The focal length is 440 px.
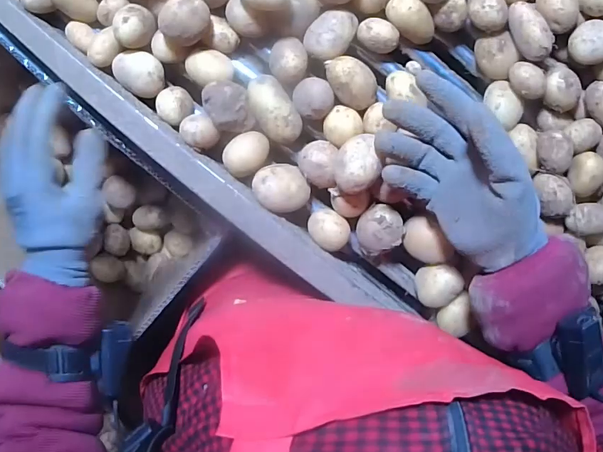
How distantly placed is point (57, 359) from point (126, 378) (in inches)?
6.50

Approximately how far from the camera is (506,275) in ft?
1.023

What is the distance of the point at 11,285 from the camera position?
294mm

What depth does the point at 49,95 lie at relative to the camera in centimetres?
29.3

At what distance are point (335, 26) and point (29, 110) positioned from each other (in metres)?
0.270

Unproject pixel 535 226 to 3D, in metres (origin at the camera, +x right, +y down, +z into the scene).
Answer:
(0.176, 0.005, 0.299)

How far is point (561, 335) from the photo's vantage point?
0.284 m

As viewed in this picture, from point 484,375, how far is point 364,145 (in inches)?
7.93

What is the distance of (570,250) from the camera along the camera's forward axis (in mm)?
289

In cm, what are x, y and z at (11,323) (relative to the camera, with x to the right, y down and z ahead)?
(-23.2, 8.7, 29.4)

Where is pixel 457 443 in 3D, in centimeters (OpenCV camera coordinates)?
(6.6, 9.4, 16.2)

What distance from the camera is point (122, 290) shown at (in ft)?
2.084

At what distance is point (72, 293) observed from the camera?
1.025 ft

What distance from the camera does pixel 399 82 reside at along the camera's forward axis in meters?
0.371

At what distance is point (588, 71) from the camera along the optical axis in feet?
1.117
